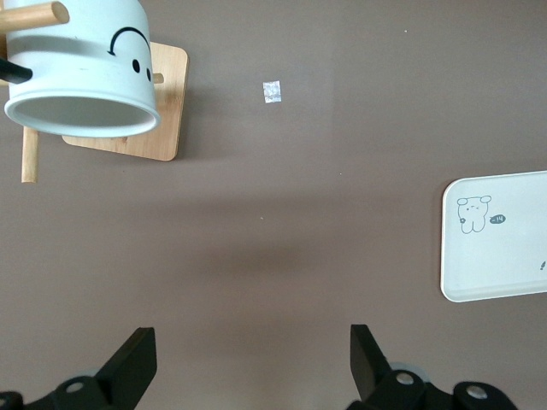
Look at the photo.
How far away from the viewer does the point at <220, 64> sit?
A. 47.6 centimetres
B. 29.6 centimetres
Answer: A
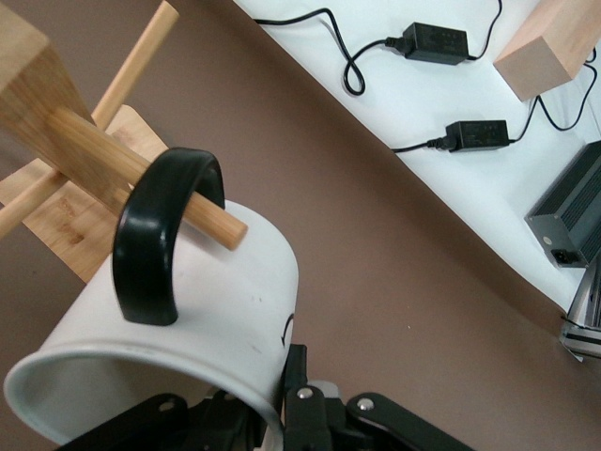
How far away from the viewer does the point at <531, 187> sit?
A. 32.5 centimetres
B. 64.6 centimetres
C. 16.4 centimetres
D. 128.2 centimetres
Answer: B
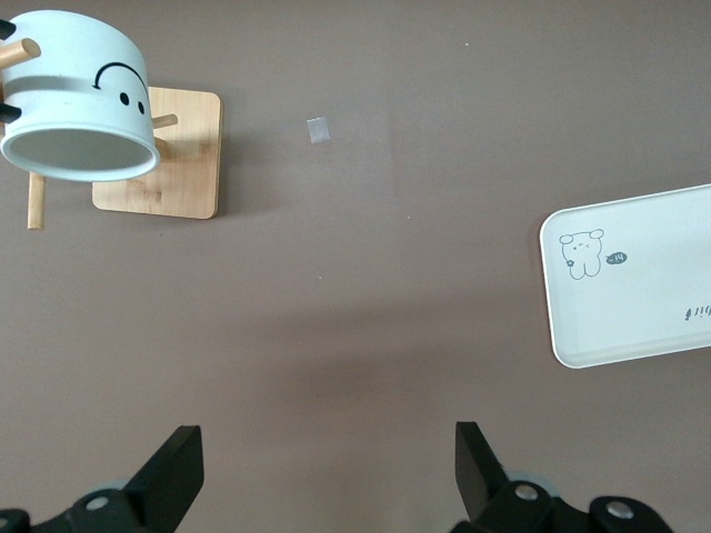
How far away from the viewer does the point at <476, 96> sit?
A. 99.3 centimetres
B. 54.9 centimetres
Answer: B
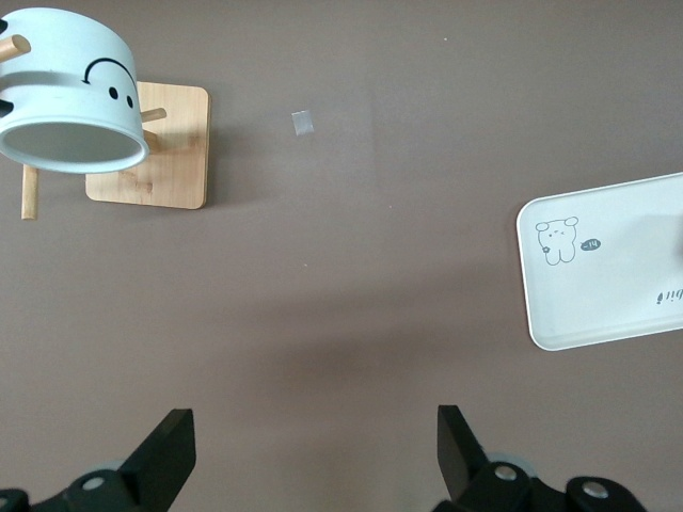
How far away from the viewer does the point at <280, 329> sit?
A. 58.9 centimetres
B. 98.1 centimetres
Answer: A
